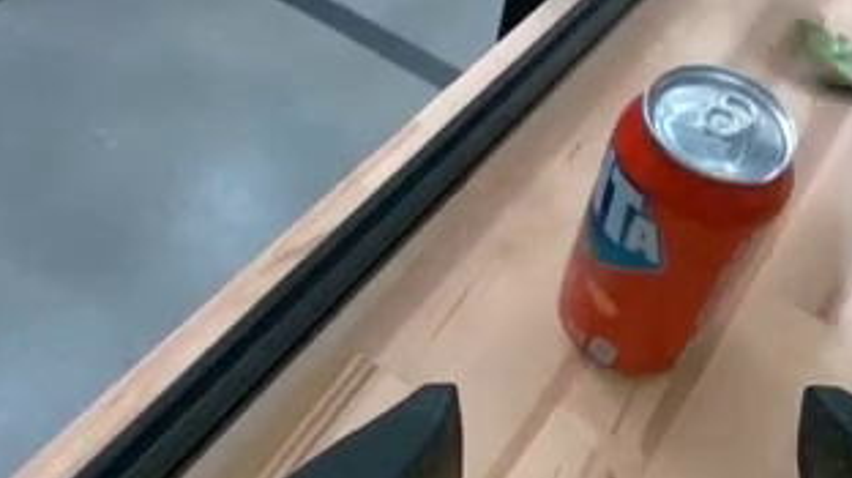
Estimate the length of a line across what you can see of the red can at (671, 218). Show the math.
Actual size ~ 6.0 cm
Endpoints: (600, 169), (737, 264)
Size in the image = sqrt((737 - 600)**2 + (264 - 169)**2) = 167 px
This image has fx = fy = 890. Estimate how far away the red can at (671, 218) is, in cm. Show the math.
Distance from the camera = focal length * actual size / size in the image = 890 * 6.0 / 167 = 32.0 cm
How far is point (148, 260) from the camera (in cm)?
137.2
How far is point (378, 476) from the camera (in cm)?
7.8
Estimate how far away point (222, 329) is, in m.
0.338
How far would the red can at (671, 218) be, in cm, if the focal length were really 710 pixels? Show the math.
Distance from the camera = focal length * actual size / size in the image = 710 * 6.0 / 167 = 25.5 cm
